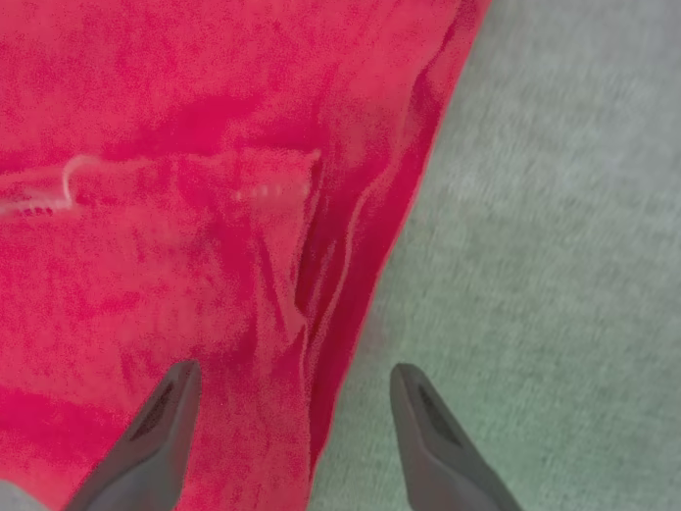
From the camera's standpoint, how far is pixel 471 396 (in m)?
0.11

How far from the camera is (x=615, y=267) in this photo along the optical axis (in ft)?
0.37

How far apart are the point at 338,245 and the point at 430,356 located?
0.03 meters

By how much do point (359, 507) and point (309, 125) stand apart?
9.1 cm

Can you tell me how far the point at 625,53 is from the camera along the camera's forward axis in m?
0.11

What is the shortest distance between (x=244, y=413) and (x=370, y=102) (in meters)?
0.07

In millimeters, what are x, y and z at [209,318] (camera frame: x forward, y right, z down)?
(110, -30, 15)

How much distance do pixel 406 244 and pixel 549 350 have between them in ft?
0.13

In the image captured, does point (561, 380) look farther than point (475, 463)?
Yes

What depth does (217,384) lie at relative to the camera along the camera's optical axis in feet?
0.36

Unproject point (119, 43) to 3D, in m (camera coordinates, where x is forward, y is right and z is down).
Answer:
(0.108, -0.050, -0.047)

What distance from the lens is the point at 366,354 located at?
113mm

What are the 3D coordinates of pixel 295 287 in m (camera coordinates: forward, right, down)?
(0.109, -0.010, 0.008)

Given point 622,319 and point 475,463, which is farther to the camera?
point 622,319

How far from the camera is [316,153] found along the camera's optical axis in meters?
0.10

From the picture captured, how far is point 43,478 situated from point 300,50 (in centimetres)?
12.2

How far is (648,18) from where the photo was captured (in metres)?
0.11

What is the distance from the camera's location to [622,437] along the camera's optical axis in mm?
113

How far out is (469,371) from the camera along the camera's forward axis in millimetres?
113

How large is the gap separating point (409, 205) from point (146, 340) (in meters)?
0.07
